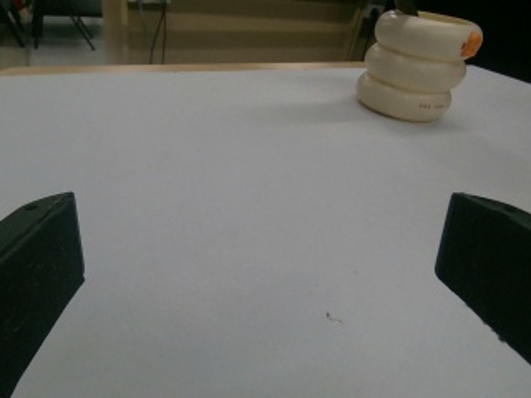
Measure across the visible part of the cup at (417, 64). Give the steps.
True span ~ 9.7 cm
Edge pixels: (369, 48), (461, 79)
Span in the image = sqrt((461 - 369)**2 + (79 - 48)**2) = 97 px
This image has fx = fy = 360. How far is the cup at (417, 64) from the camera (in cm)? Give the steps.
Distance = focal length * true span / span in the image = 360 * 9.7 / 97 = 36.0 cm
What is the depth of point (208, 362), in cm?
14.5
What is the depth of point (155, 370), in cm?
14.0
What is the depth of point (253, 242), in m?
0.21
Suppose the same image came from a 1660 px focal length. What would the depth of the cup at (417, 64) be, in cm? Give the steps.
Distance = focal length * true span / span in the image = 1660 * 9.7 / 97 = 166.0 cm
